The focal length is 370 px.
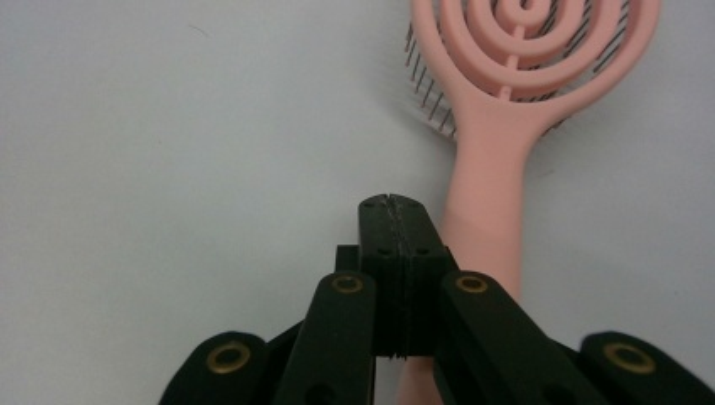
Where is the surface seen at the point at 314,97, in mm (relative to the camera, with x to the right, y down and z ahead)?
(-16, -40, 141)

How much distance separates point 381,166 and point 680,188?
0.324 feet

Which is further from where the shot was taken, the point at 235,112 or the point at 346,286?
the point at 235,112

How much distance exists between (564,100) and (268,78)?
105mm

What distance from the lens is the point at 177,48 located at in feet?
0.504

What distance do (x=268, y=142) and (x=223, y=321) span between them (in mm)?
64

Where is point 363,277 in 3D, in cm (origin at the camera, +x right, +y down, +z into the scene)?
(0.1, 1.5, 7.3)

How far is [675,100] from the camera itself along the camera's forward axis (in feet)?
0.428

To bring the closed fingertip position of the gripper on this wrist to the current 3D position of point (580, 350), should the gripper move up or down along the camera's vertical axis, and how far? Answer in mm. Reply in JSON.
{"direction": "down", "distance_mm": 17}

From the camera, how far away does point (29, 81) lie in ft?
0.504

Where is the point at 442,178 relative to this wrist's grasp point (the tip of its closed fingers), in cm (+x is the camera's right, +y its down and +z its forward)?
(2.1, -1.5, 1.5)

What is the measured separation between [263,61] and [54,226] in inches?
3.89

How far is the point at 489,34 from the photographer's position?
0.109m

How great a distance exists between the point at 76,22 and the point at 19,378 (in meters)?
0.145

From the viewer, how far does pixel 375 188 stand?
0.128m

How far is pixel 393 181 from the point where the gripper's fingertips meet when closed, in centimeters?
2.1

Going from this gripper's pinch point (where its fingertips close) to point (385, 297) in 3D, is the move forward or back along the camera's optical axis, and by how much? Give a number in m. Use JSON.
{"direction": "back", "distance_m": 0.036}

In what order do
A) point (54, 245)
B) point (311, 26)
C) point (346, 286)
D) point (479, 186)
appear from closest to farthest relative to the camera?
point (346, 286) → point (479, 186) → point (54, 245) → point (311, 26)

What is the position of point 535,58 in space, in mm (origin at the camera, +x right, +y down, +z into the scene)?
(54, -44, 110)

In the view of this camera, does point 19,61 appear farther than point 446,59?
Yes

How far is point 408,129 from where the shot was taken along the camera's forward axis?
13.4 centimetres

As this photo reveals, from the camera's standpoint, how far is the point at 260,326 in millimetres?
115

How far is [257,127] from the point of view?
0.455ft

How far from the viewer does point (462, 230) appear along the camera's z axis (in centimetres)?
9.6

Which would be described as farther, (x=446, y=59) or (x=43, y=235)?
(x=43, y=235)

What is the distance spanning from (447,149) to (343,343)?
0.092 metres

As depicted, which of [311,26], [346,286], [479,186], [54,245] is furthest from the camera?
[311,26]
